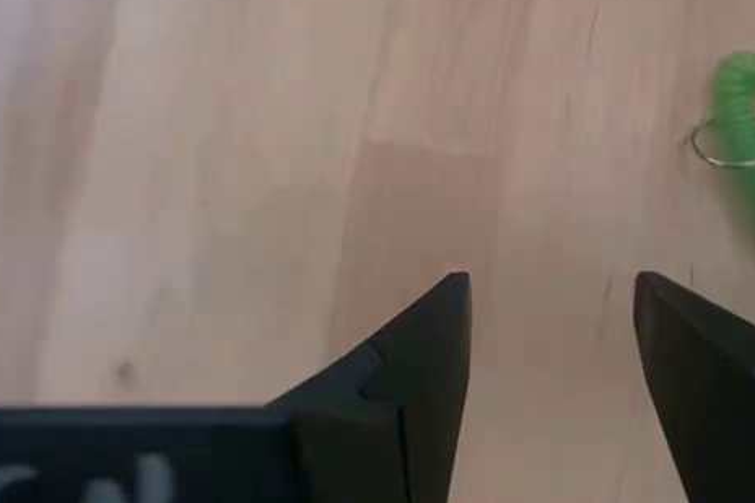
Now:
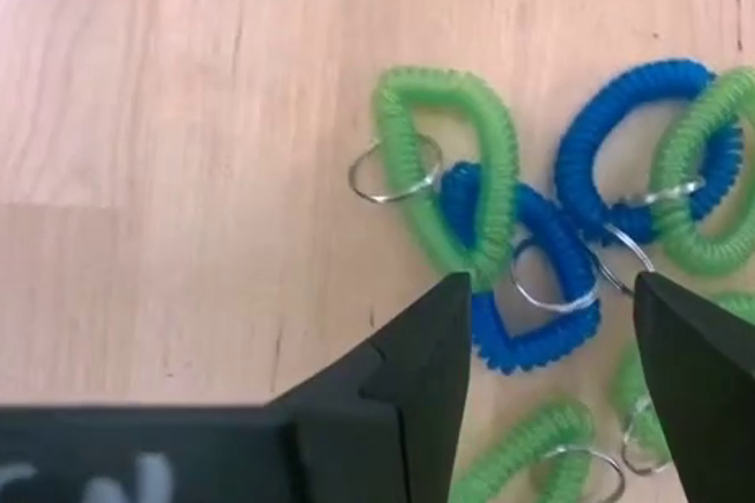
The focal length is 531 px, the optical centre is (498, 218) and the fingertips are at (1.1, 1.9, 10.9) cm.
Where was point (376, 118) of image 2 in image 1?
[714, 95]
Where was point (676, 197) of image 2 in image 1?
out of view
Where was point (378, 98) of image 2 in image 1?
[719, 79]
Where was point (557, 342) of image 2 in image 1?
out of view
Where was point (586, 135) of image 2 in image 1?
out of view
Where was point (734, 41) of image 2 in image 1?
out of view
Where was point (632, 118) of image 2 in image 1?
out of view
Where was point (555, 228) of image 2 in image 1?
out of view
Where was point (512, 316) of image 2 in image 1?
out of view
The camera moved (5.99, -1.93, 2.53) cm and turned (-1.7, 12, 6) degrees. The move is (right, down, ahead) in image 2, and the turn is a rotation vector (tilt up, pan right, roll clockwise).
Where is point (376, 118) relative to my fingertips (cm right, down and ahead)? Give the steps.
Match in image 1: (714, 95)
Lens distortion: small
With the camera's turn undone = (714, 95) rotated by (1.7, -12, -6) degrees = (580, 71)
Parallax in x = 580 - 376 = 204 px
Pixels from centre = 580 - 498 = 82 px
Depth = (focal length * move right - pixels from centre * move ahead) / parallax = (531 * 5.99 - 82 * 2.53) / 204 = (3180.69 - 207.46) / 204 = 2973.23 / 204 = 14.6 cm
Right of the camera = (x - centre x) * depth / focal length = (376 - 498) * 14.6 / 531 = -3.4 cm
Down from the camera = (y - centre y) * depth / focal length = (118 - 218) * 14.6 / 531 = -2.7 cm
Offset = (right, down, depth) - fingertips = (-3.4, -2.7, 14.6) - (1.1, 1.9, 10.9) = (-4.5, -4.6, 3.7) cm
If I closed now, would that point be between the fingertips? no
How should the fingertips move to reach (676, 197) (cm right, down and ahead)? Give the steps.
Match in image 1: out of view, so can't triangulate
Depth ~ 13.8 cm
Right of the camera = (x - centre x) * depth / focal length = (676 - 498) * 13.8 / 531 = 4.6 cm
Down from the camera = (y - centre y) * depth / focal length = (197 - 218) * 13.8 / 531 = -0.5 cm
Offset = (right, down, depth) - fingertips = (4.6, -0.5, 13.8) - (1.1, 1.9, 10.9) = (3.5, -2.4, 2.9) cm
If I closed now, would that point be between the fingertips? no
